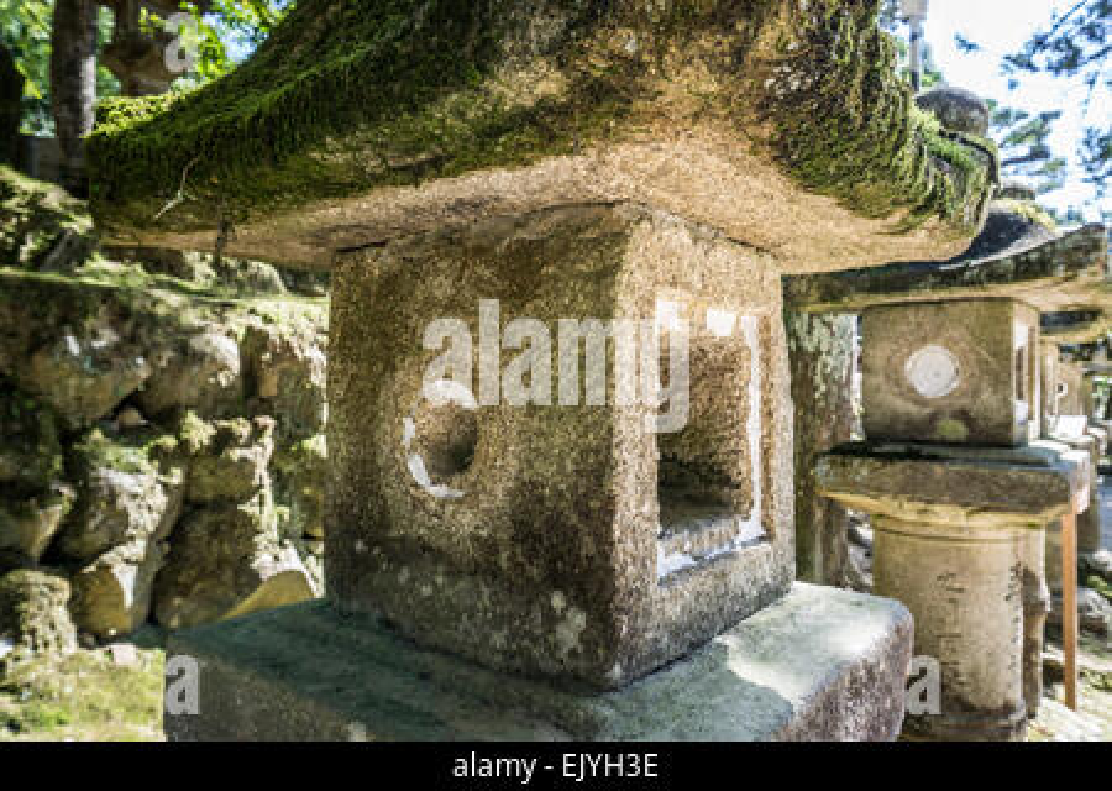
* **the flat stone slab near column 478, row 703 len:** 721 mm
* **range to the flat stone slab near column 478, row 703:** 681 mm
